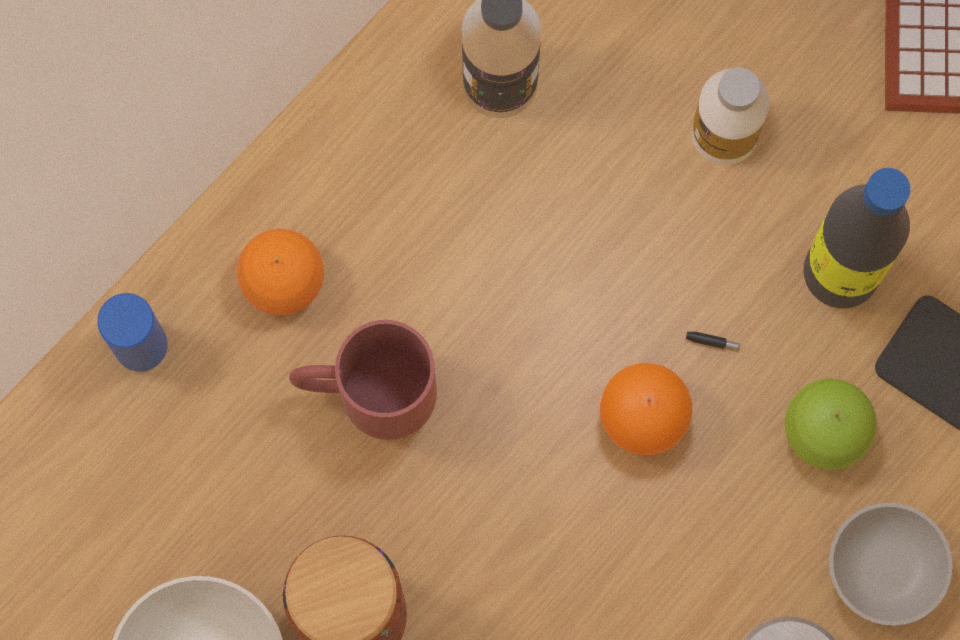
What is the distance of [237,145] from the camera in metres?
2.719

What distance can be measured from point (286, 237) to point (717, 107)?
33.8 cm

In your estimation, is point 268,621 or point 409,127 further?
point 409,127

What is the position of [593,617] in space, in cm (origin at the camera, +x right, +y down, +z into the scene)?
(8.5, 22.3, 189.5)

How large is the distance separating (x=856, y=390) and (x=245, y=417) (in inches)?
18.24

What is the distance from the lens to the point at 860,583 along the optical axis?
189.6cm

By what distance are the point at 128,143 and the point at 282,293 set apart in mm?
872

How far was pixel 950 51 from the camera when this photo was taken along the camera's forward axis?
1.981 meters

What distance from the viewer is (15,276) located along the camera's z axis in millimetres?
2687

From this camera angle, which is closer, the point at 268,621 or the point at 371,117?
the point at 268,621

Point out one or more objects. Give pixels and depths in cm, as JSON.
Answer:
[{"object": "jar", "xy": [344, 592], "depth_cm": 174.8}, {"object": "bottle", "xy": [500, 56], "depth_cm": 185.5}]

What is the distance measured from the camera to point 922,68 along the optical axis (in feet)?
6.488

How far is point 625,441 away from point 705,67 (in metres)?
0.319

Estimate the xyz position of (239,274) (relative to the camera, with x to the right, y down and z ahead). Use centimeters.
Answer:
(-18.2, -3.4, 191.0)

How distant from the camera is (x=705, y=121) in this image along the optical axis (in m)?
1.904

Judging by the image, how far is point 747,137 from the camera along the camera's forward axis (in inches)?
75.21

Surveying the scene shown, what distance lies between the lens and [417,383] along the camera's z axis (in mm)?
1931
